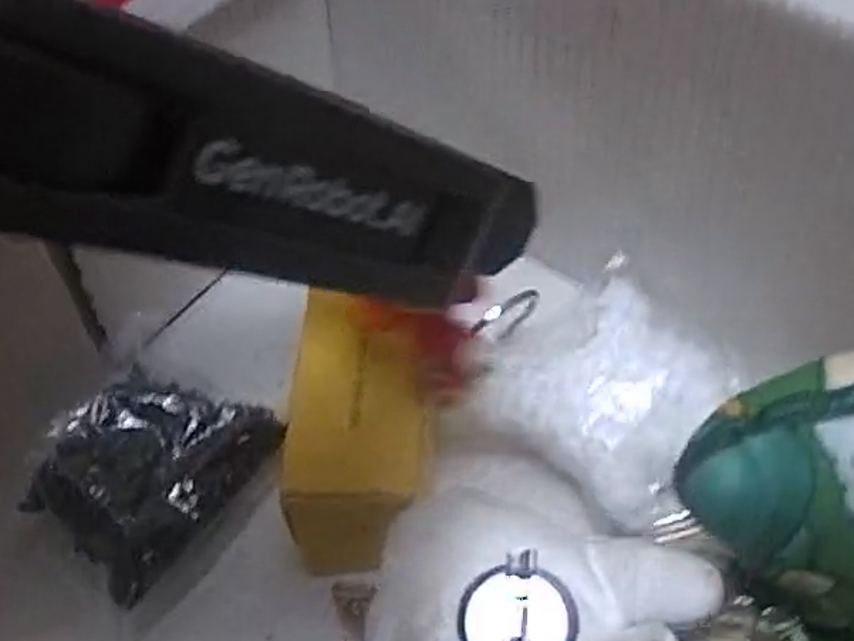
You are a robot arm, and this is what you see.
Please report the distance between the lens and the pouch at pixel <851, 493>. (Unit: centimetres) 16.9 cm
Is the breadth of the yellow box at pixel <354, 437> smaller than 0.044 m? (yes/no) Yes
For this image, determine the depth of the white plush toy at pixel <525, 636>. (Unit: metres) 0.140 m
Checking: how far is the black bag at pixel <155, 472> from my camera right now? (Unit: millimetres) 235 mm
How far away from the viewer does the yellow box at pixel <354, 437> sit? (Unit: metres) 0.225 m
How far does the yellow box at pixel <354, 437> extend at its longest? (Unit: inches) 2.2 in
